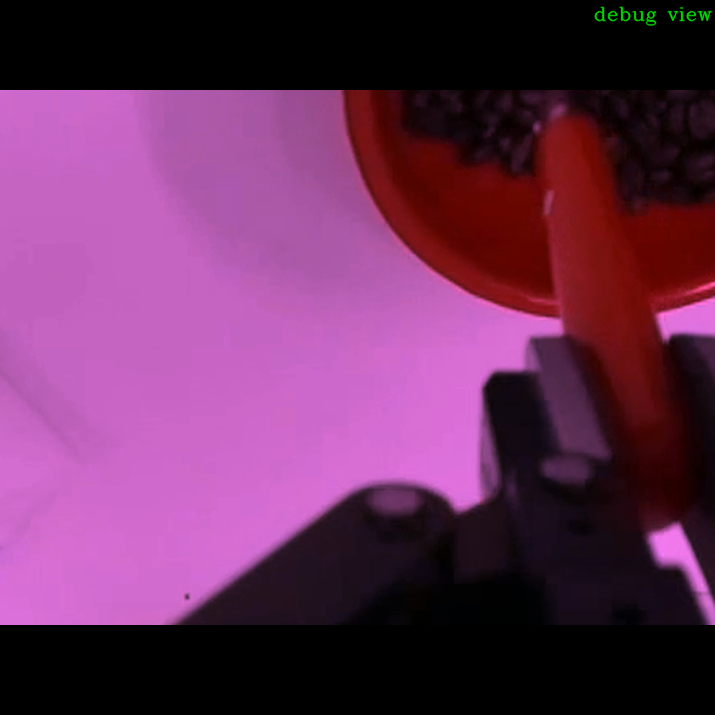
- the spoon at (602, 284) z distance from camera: 17.3 centimeters
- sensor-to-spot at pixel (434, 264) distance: 29.9 centimeters
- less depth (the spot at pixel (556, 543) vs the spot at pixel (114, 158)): the spot at pixel (556, 543)
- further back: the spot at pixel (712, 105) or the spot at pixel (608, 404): the spot at pixel (712, 105)
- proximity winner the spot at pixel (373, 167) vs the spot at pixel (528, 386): the spot at pixel (528, 386)
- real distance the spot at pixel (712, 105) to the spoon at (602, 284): 16.9 centimeters
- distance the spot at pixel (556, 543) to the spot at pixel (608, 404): 3.9 centimeters
